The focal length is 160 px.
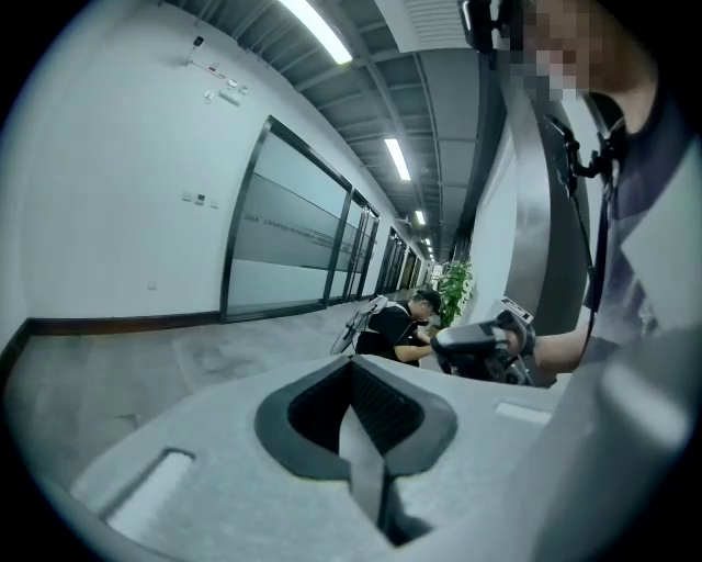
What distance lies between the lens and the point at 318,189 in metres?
2.742

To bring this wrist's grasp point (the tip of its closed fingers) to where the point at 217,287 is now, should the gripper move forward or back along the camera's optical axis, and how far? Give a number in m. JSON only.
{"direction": "forward", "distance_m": 1.605}

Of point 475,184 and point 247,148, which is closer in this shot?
point 247,148

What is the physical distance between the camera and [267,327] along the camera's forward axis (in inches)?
83.94

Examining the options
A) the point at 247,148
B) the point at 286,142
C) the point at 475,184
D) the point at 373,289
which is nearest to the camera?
the point at 247,148

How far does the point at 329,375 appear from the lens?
82 millimetres

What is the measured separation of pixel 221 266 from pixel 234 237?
390 mm

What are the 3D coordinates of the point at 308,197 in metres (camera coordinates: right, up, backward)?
(-0.732, 1.366, -2.633)

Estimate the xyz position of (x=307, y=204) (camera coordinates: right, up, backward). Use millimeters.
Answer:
(-755, 1240, -2671)

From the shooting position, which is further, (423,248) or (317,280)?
(423,248)

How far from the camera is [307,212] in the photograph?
271.4 centimetres

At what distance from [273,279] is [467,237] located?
15.797ft

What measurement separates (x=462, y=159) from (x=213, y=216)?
400.0 cm

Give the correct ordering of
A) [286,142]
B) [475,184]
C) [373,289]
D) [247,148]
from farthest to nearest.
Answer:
[373,289] → [475,184] → [286,142] → [247,148]

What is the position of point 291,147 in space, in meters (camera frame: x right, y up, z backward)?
(-0.943, 2.022, -2.124)

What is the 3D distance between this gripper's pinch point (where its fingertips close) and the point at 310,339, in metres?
2.260

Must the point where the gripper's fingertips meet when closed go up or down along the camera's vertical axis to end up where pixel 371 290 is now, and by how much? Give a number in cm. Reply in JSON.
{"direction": "down", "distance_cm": 33.0}

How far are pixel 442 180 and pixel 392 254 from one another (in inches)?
91.68

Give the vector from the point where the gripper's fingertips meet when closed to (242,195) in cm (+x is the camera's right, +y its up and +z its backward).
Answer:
(-138.8, 108.1, -165.5)

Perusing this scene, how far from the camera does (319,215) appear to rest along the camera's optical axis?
292.3cm

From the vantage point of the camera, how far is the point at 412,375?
76 mm

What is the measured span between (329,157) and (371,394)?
340.6 cm

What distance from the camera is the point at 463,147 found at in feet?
6.759

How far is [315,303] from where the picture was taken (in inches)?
127.87

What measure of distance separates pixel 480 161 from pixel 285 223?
3550 mm

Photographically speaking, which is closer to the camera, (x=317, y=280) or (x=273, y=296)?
(x=273, y=296)

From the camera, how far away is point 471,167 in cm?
239.5
